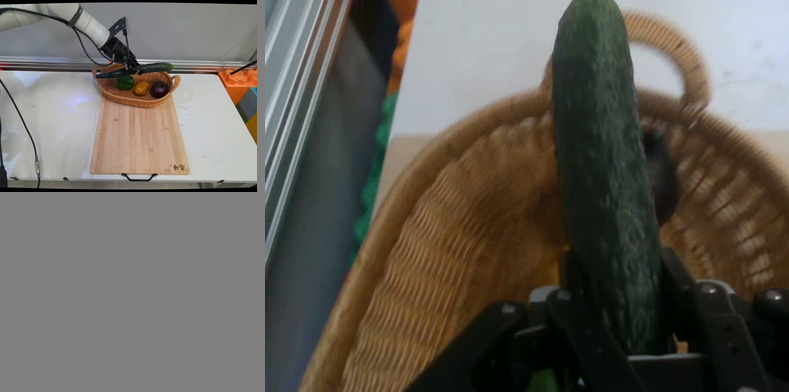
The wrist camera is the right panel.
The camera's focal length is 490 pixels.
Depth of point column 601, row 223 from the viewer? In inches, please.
The camera sees point column 601, row 223 at a depth of 6.1 in.
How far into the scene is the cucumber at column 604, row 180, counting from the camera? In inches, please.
The cucumber at column 604, row 180 lies at roughly 6.1 in from the camera.
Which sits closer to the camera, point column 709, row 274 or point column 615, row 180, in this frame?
Measured from the camera, the closer of point column 709, row 274 and point column 615, row 180 is point column 615, row 180.
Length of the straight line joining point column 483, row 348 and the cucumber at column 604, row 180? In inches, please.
The real-world distance between point column 483, row 348 and the cucumber at column 604, row 180 is approximately 2.6 in.
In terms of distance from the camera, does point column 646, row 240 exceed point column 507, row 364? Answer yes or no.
yes
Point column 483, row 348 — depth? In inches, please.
From the viewpoint of this photo, point column 483, row 348 is 4.6 in away.
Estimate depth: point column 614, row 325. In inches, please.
Judging by eye, point column 614, row 325 is 5.9 in from the camera.
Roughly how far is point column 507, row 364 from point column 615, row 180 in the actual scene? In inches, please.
The actual distance between point column 507, row 364 and point column 615, row 180 is close to 2.5 in.
